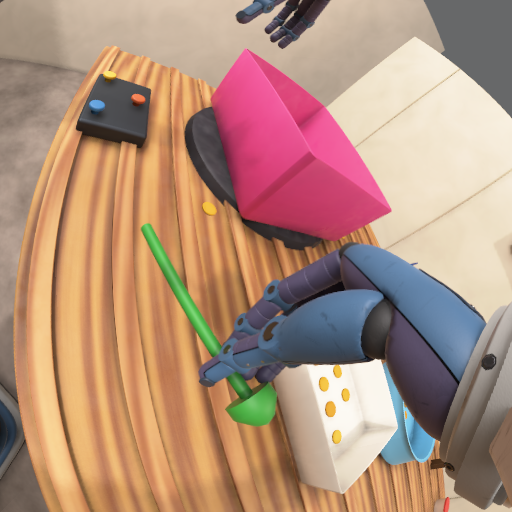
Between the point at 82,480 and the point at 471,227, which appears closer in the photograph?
the point at 82,480

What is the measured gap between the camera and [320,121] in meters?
0.91

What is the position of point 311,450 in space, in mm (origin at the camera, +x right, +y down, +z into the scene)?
(93, 327, 337)

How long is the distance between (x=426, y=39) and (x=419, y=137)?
1.73m

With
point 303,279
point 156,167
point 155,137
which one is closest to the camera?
point 303,279

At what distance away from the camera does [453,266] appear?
1178 millimetres

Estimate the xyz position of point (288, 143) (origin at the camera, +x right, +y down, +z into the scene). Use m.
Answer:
(0.062, -0.214, 0.452)

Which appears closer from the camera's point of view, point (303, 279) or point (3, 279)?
point (303, 279)

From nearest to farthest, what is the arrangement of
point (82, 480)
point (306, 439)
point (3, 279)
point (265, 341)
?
point (265, 341)
point (82, 480)
point (306, 439)
point (3, 279)

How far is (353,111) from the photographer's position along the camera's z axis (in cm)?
174.4

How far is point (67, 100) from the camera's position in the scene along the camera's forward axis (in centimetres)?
121.2

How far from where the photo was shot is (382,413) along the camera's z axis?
1.615 feet

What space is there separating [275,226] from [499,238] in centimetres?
135.3

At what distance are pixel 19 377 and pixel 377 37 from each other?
3.10 m

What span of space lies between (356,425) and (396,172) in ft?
5.11

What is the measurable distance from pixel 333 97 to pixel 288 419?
9.638 ft

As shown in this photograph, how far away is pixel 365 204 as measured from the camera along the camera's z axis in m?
0.61

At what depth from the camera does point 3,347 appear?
57.4 centimetres

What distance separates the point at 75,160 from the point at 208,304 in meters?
0.37

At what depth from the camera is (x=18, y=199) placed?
821 millimetres

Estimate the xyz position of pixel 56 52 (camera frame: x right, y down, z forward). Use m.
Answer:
(-1.590, -1.622, 1.116)

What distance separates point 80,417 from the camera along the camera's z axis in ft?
0.72

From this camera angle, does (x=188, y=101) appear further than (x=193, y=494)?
Yes
